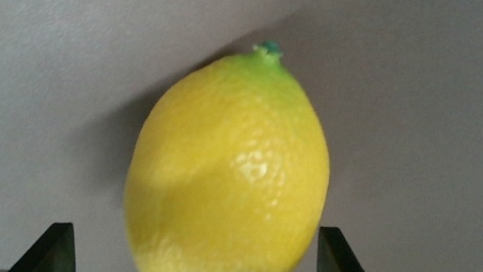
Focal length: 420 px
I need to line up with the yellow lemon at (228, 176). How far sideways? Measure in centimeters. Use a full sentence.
Lining my fingers up with the yellow lemon at (228, 176) takes a sideways move of 1.2 centimetres to the right.
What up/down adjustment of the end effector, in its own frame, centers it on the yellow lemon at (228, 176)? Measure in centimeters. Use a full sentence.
In the gripper's frame, the yellow lemon at (228, 176) sits relative to its pointing line, up or down, at 4.0 centimetres up.
